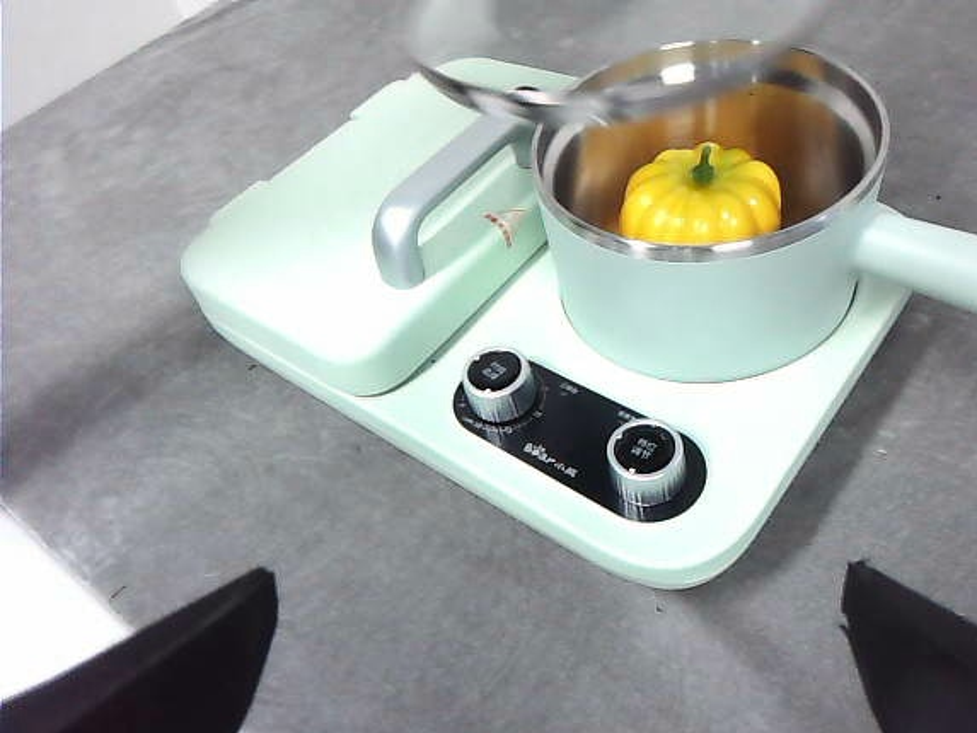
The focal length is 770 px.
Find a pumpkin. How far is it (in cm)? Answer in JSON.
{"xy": [703, 193], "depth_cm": 37.5}
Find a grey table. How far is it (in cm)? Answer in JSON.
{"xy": [425, 648], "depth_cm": 36.7}
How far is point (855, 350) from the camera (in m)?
0.367
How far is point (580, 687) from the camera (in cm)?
34.4
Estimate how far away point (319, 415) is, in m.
0.468
